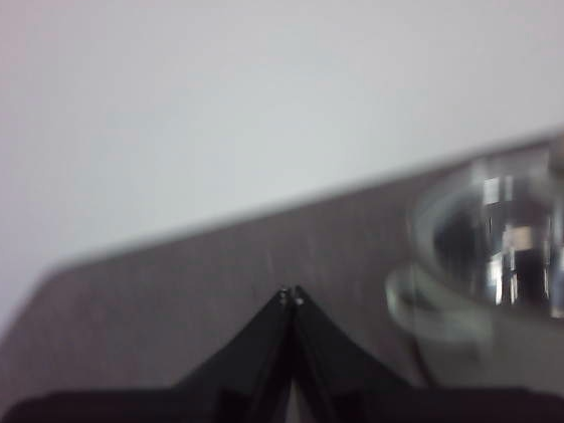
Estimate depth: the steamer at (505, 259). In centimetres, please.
About 40.5 centimetres

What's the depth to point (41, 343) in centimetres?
About 64.9 centimetres

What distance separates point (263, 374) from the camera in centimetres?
About 8.5 centimetres

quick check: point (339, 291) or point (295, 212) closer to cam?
Point (339, 291)

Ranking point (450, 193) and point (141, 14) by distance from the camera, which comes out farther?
Point (141, 14)

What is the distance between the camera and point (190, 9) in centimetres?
About 69.6 centimetres

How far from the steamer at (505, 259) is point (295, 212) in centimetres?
About 48.1 centimetres

